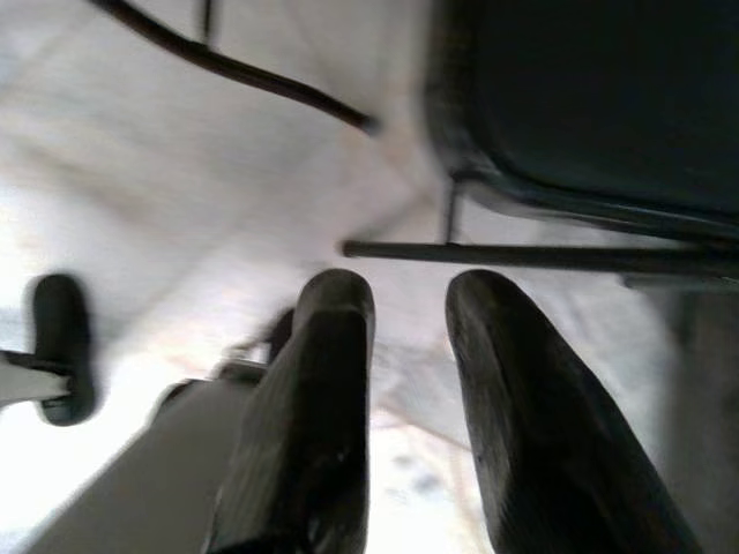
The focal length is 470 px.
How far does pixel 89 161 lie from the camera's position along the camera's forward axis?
0.599 m

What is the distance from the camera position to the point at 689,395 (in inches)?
31.07

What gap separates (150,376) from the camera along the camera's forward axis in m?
0.618

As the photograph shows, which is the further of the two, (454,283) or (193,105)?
(193,105)

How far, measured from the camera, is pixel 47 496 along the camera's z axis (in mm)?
618

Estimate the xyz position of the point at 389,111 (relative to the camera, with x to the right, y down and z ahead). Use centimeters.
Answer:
(2.7, -21.6, 61.3)

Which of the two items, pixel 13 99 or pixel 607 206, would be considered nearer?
pixel 607 206

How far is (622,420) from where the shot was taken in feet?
0.210

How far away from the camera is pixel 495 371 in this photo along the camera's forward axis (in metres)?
0.070

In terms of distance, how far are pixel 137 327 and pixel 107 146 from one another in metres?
0.240

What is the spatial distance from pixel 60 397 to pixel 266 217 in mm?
362

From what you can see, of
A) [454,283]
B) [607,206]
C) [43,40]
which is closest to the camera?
[454,283]

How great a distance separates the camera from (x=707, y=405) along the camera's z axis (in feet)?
2.581

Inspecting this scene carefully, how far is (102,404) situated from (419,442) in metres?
0.439

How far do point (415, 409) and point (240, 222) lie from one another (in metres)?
0.357

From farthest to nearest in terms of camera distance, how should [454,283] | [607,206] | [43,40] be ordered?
[43,40] > [607,206] > [454,283]

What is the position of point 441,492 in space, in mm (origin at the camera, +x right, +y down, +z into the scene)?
(105, 318, 675)

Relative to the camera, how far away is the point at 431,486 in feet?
2.212

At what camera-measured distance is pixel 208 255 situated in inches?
24.14

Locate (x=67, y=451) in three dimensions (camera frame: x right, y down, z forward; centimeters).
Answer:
(-40.3, 23.6, 61.5)

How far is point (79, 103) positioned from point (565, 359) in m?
0.702

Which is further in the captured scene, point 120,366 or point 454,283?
point 120,366

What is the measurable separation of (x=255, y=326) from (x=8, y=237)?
1.117 ft
